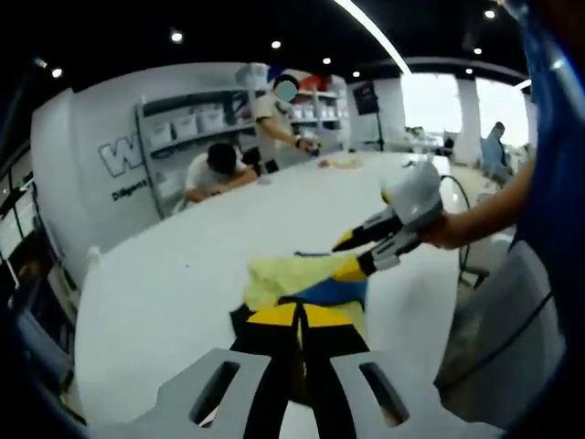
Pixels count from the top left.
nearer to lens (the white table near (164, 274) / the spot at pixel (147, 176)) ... The white table near (164, 274)
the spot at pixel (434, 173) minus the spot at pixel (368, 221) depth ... -0.124 m
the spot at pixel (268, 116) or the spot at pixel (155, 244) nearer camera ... The spot at pixel (155, 244)
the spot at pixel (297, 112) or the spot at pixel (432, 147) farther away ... The spot at pixel (297, 112)
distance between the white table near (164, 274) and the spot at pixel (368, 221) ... 0.540 m
